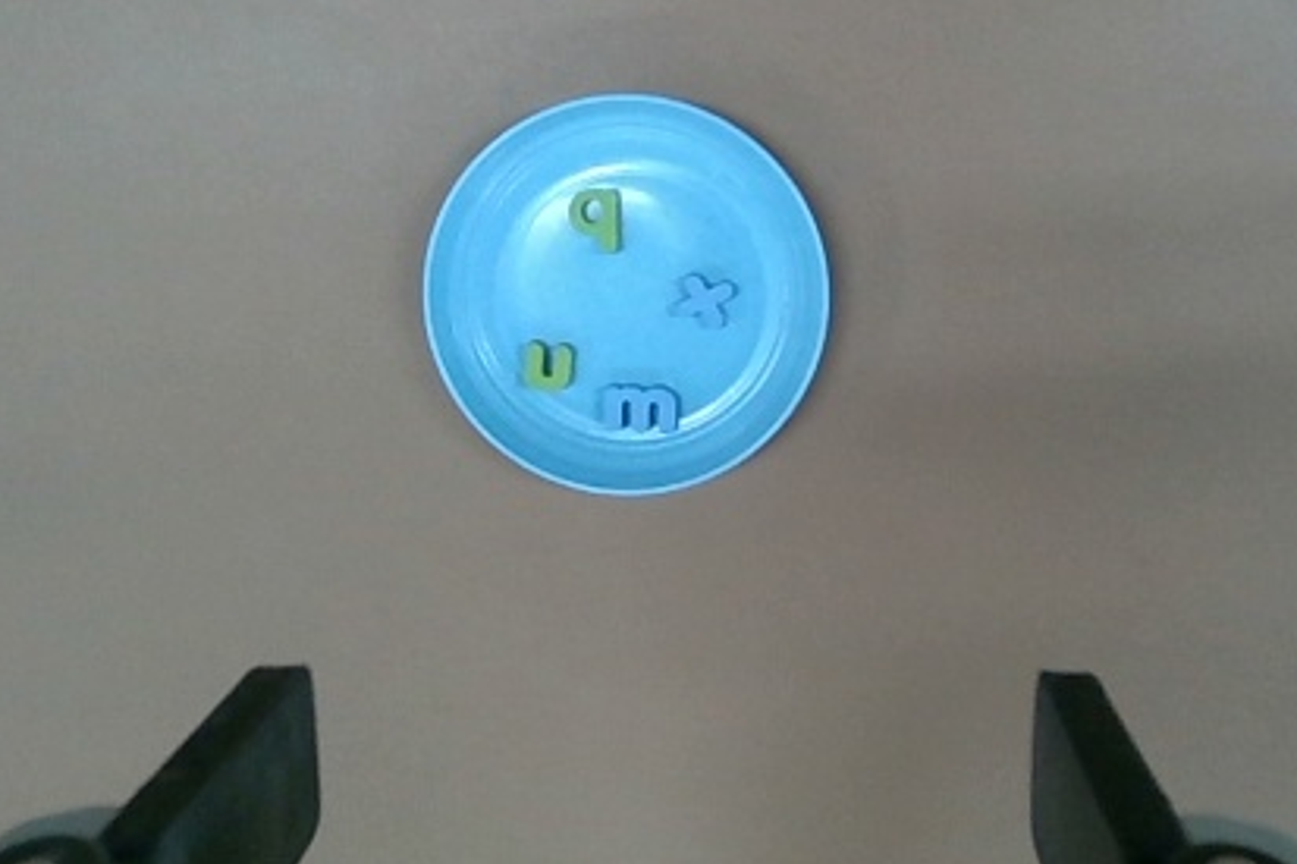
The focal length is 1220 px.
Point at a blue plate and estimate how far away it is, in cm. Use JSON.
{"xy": [626, 259], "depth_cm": 61.7}
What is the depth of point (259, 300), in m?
0.62
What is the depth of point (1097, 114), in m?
0.61
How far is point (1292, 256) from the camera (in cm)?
62.2
